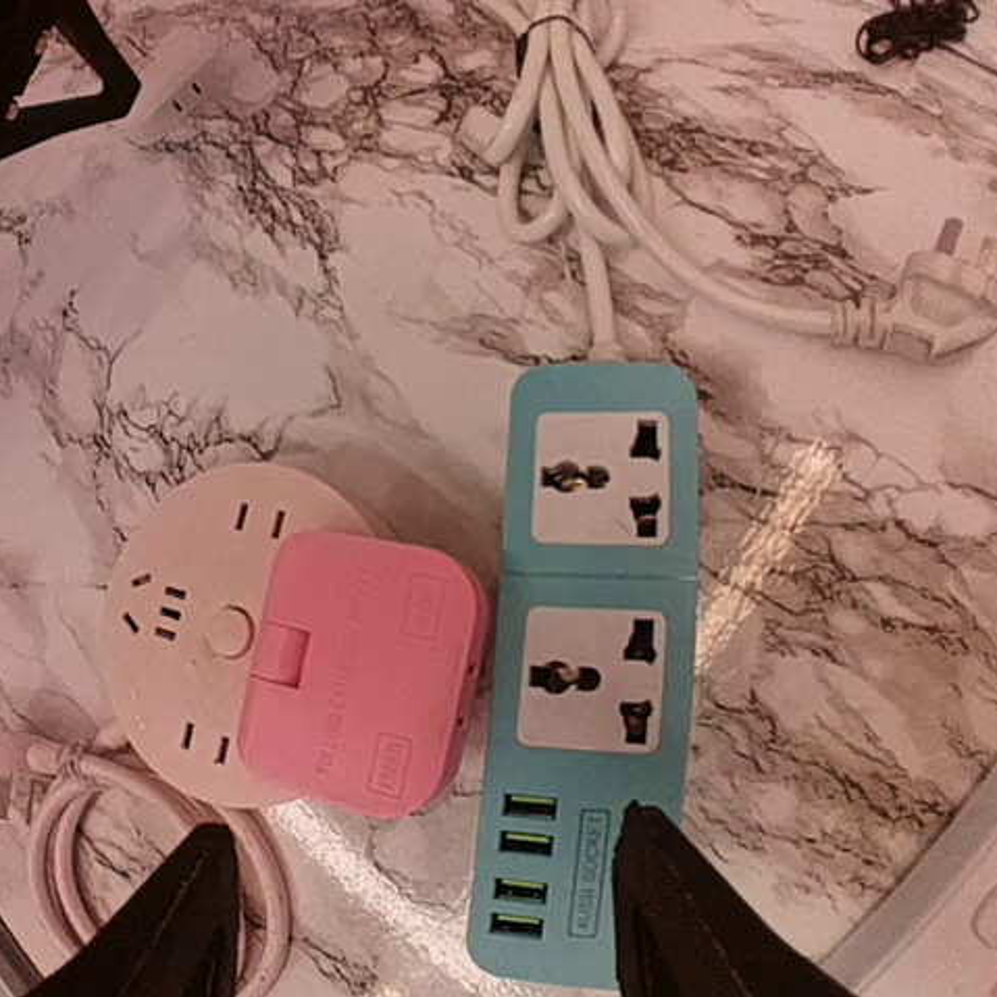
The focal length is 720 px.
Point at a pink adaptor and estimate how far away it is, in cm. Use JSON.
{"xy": [371, 646], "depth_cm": 16.5}
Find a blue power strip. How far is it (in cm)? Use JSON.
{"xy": [598, 602], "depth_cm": 16.6}
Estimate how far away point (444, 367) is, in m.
0.228
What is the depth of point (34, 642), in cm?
25.5
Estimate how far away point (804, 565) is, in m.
0.179
